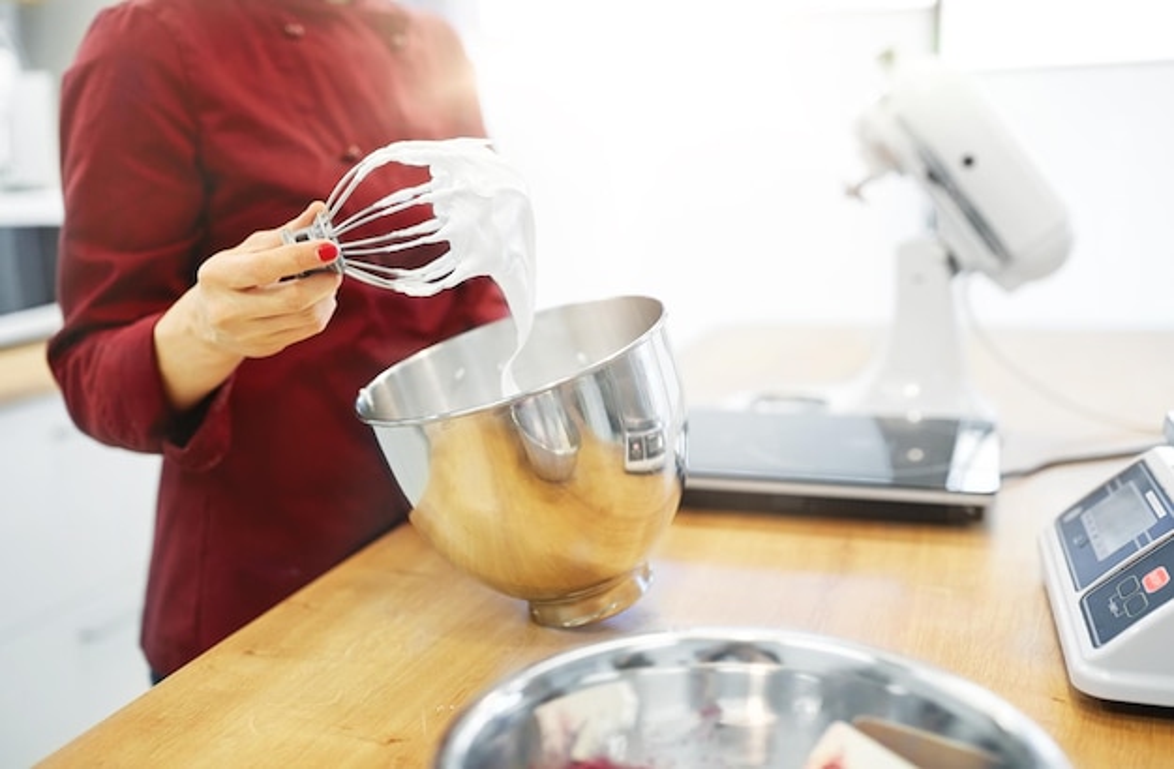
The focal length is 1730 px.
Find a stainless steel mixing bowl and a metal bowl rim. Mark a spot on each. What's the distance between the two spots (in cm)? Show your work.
Stainless steel mixing bowl: at (541, 454), depth ≈ 109.8 cm
Metal bowl rim: at (516, 396), depth ≈ 107.7 cm
Offset in the image plane ≈ 4.0 cm
Depth offset = 109.8 - 107.7 = 2.1 cm
Distance = sqrt(offset in the image plane^2 + depth offset^2) = sqrt(4.0^2 + 2.1^2) = 4.5 cm
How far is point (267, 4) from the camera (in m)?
1.371
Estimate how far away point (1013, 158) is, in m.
1.478
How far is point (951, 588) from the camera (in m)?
1.231
